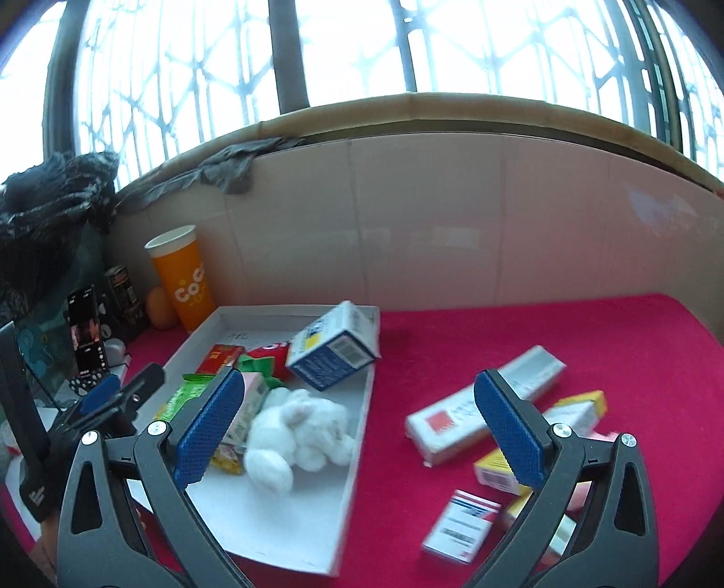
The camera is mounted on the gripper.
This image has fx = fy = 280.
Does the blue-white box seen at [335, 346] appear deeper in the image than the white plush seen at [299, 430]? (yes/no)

Yes

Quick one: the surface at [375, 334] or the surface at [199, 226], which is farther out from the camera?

The surface at [199, 226]

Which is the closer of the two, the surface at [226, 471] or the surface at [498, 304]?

The surface at [226, 471]

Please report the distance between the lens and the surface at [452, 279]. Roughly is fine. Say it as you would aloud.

Fifteen inches

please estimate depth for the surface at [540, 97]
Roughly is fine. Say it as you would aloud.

Fifteen inches

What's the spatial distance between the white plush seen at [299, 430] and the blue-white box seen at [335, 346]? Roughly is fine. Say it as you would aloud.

Three inches

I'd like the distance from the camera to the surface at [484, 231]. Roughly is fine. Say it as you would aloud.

Thirteen inches

